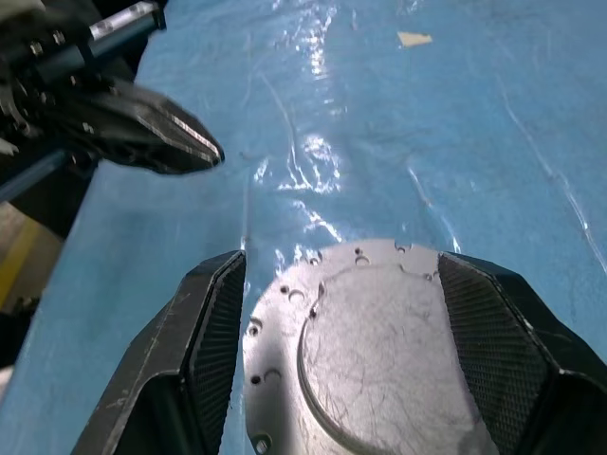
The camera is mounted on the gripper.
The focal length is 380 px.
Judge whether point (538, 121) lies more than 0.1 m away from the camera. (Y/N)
Y
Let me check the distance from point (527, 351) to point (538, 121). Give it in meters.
Approximately 0.220 m.
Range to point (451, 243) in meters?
Roughly 0.193 m from the viewpoint.
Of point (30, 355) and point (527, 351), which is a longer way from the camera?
Point (30, 355) is farther.
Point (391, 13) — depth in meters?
0.369 m, roughly.
